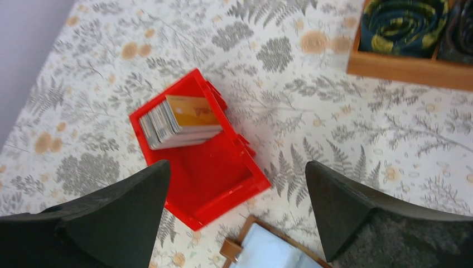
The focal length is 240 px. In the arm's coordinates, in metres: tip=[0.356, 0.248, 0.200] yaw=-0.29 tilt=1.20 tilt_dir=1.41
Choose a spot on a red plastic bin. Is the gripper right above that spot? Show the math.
Red plastic bin: pixel (217, 176)
Spot straight below the gripper: (285, 190)
Gap right in the image ≈ -0.097 m
Gap up in the image ≈ 0.023 m
Image right, in the arm's axes = (cos(yaw), sin(yaw)) = (cos(-0.29), sin(-0.29)) = (0.958, -0.286)
Image up, in the arm's axes = (-sin(yaw), cos(yaw)) = (0.286, 0.958)
Move = gap right × image right + gap up × image up = -0.097 × (0.958, -0.286) + 0.023 × (0.286, 0.958) = (-0.086, 0.050) m
Target = tip + move = (0.356, 0.248) + (-0.086, 0.050) = (0.270, 0.298) m
Distance to move = √((-0.086)² + 0.050²) = 0.099 m
Lined up (within 0.02 m)? 0.099 ≥ 0.02, so no
